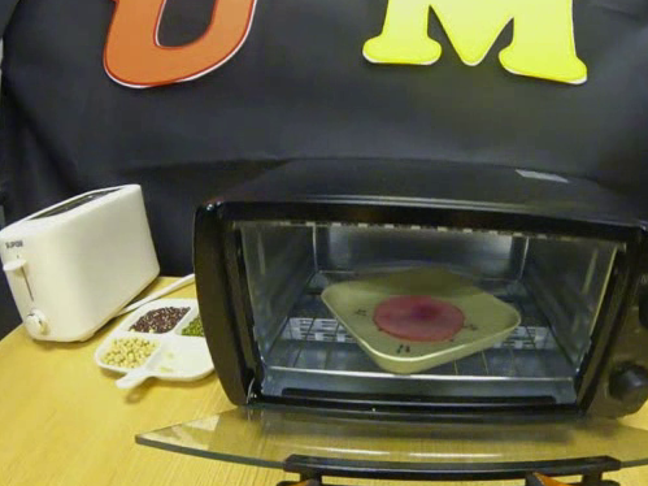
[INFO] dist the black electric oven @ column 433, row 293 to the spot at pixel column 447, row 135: 27.7 centimetres
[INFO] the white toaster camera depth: 41.4 centimetres
